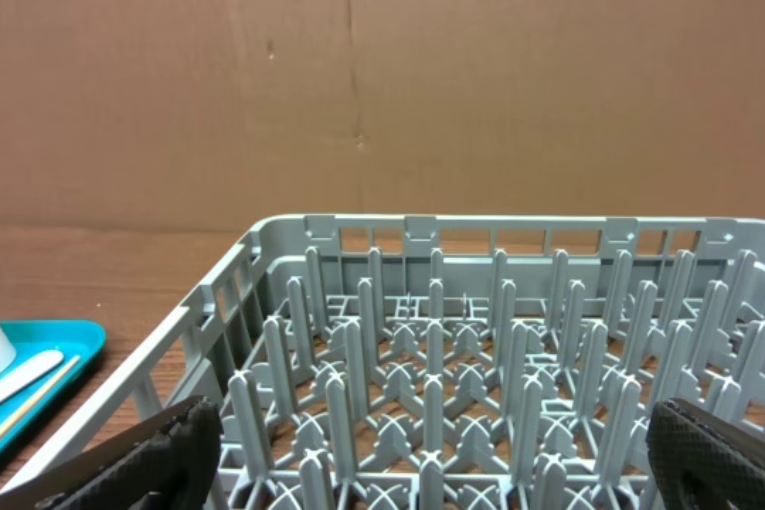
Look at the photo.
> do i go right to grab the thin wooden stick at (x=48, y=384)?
no
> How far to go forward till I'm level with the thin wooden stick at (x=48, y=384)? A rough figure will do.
Roughly 21 centimeters ahead of the tips.
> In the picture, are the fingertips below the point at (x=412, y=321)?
Yes.
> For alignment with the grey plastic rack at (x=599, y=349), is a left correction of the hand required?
no
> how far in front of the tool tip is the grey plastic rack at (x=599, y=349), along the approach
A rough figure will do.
Approx. 17 centimeters.
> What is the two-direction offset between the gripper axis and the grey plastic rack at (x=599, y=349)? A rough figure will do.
It's 10 centimeters to the right and 10 centimeters down.
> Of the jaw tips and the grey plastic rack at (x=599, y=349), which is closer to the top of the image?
The grey plastic rack at (x=599, y=349) is closer to the top edge than the jaw tips.
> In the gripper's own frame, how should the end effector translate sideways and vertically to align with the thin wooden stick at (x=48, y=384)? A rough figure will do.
The alignment correction needed for the thin wooden stick at (x=48, y=384) in gripper coordinates is 30 centimeters to the left and 17 centimeters down.
